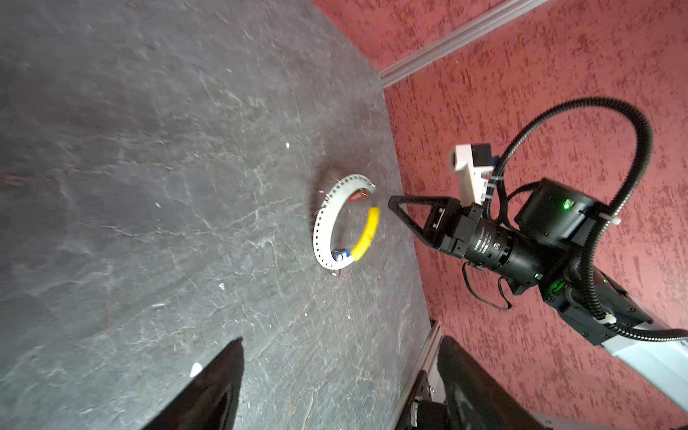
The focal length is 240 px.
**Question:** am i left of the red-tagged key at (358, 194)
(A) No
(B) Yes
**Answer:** (B)

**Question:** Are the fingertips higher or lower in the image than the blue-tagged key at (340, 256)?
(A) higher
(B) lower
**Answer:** (B)

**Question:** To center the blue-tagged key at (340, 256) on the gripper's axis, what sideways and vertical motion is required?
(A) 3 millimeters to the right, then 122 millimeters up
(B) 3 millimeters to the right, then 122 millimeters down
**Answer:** (B)

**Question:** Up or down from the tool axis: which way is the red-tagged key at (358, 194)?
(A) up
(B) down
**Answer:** (B)

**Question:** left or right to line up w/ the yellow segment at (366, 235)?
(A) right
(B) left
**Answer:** (A)

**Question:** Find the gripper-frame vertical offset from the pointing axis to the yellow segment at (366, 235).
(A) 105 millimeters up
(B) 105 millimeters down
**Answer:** (B)

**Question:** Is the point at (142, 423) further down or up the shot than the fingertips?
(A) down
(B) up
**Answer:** (A)

